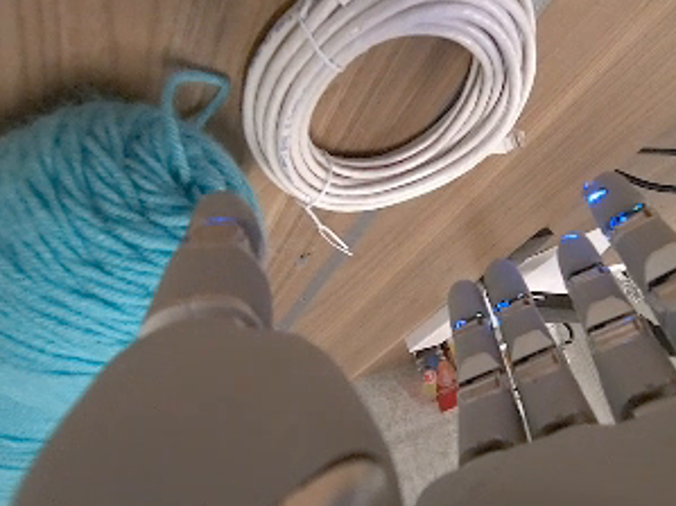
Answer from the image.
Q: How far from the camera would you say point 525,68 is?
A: 0.245 metres
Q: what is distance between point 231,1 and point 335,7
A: 0.039 metres
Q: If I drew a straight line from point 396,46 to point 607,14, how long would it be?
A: 0.129 metres
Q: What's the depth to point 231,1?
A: 0.207 metres
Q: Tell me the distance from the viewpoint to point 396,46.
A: 0.248 metres
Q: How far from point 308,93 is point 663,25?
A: 0.240 metres
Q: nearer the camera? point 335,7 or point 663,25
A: point 335,7
